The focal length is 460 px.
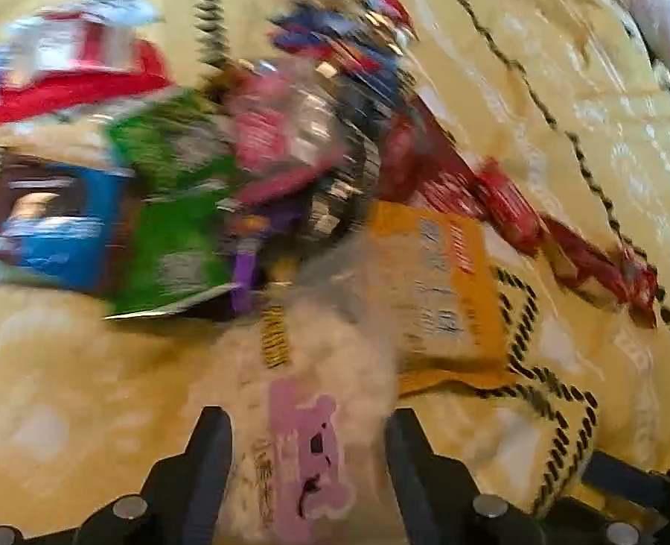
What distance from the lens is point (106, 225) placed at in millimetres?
163

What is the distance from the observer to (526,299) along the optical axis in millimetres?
247

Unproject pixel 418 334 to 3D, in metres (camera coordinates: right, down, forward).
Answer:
(0.034, 0.025, 0.184)

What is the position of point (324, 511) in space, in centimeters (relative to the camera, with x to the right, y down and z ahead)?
(-0.2, 6.7, 11.6)

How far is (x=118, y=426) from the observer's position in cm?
14.0

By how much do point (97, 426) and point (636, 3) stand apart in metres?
0.828

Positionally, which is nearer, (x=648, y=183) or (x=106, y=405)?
(x=106, y=405)

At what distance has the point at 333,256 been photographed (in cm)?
19.0

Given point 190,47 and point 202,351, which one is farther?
point 190,47

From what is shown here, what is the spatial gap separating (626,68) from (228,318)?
659mm

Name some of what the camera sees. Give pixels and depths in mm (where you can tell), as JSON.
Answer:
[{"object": "yellow patterned blanket", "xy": [10, 405], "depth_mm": 127}, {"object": "orange packet", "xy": [446, 294], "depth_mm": 200}, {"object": "pink label", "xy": [308, 473]}, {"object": "blue packet", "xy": [48, 234], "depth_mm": 150}]

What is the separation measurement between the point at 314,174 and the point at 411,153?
73 mm

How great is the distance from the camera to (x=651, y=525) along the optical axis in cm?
20.0

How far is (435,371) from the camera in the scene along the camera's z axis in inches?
7.31

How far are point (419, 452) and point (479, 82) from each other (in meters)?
0.383

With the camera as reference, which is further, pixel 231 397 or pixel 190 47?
pixel 190 47

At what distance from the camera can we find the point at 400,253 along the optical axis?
201 millimetres

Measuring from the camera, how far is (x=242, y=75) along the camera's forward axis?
23.4 centimetres
